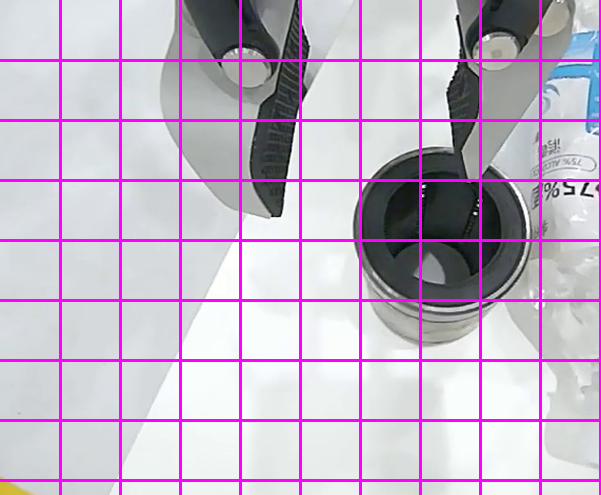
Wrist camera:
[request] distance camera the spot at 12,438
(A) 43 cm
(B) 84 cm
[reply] (B) 84 cm
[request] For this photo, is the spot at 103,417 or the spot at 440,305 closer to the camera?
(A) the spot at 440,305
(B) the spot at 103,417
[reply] (A) the spot at 440,305
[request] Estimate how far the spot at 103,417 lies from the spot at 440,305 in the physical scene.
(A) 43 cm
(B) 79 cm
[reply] (B) 79 cm
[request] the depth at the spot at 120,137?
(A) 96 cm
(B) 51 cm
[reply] (A) 96 cm
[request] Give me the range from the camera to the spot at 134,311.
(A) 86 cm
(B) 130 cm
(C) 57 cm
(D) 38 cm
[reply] (A) 86 cm
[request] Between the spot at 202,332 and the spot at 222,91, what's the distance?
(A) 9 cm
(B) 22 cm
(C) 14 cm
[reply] (C) 14 cm
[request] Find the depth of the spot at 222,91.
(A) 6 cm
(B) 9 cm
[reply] (B) 9 cm
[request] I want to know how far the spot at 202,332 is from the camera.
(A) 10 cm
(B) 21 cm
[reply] (B) 21 cm
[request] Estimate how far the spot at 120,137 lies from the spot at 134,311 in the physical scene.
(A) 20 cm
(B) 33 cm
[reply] (B) 33 cm
